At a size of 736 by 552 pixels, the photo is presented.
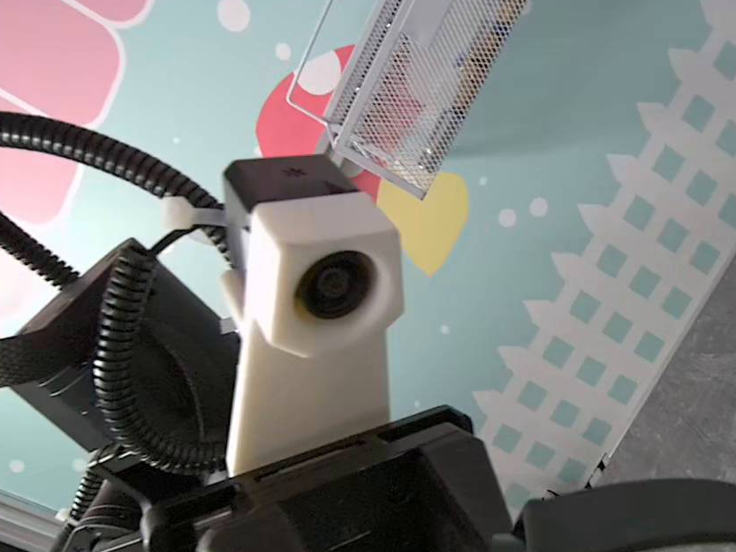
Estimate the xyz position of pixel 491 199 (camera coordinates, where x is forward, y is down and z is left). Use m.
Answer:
(0.659, -0.080, -0.142)

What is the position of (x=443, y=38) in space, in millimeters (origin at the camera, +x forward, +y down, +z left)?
(495, -179, -65)

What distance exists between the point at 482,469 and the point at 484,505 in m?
0.012

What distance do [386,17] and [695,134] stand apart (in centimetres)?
35.9

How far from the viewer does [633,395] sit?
2.266 feet

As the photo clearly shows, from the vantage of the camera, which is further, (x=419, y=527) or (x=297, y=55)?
(x=297, y=55)

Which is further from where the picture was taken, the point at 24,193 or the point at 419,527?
the point at 24,193

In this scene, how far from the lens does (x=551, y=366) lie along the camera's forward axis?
692 millimetres

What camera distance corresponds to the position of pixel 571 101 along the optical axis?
2.075ft

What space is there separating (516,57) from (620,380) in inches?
14.75

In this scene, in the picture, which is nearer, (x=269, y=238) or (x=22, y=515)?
(x=269, y=238)

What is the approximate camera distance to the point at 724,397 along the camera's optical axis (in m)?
0.488

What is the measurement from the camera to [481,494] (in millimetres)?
161

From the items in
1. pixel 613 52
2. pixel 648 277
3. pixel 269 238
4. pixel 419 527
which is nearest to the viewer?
pixel 269 238

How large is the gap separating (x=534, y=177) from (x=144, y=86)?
0.405 m

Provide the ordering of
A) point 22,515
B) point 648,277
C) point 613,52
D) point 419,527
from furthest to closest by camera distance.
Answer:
point 22,515, point 648,277, point 613,52, point 419,527

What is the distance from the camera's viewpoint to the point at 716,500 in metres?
0.086

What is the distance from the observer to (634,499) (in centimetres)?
9.0

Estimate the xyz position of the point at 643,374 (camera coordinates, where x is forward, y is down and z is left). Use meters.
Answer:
(0.686, 0.114, -0.347)

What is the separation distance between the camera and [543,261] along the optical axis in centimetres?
66.8

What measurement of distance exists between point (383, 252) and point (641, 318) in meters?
0.617

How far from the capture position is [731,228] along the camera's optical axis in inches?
25.37

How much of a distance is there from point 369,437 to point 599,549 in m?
0.103
